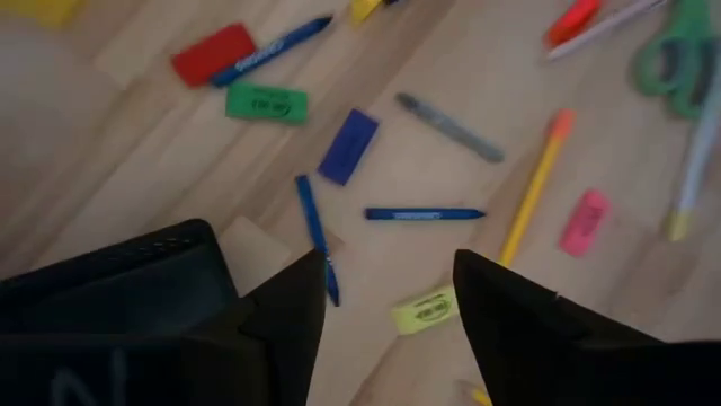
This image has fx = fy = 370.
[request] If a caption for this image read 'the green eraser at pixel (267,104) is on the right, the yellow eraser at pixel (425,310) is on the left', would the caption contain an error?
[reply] yes
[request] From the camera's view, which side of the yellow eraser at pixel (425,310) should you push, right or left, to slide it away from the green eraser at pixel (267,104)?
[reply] left
